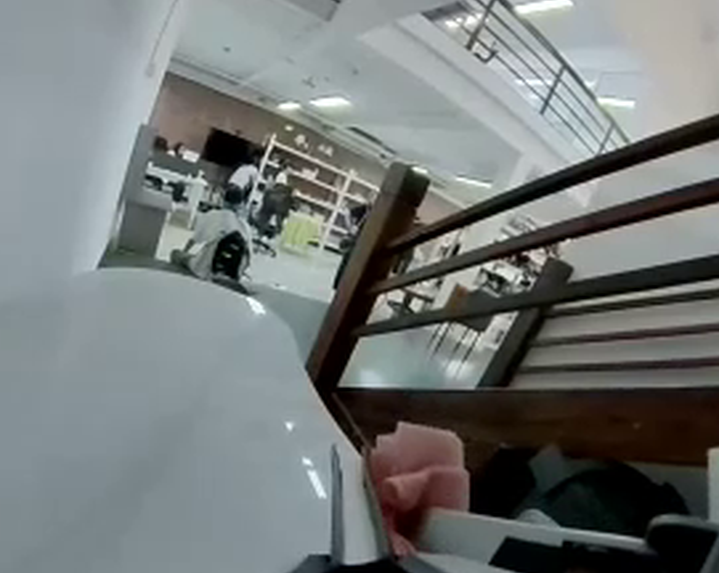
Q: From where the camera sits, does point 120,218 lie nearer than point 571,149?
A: Yes
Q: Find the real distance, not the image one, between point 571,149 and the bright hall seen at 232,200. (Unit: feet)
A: 12.5 feet
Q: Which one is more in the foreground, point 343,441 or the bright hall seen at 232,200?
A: Point 343,441
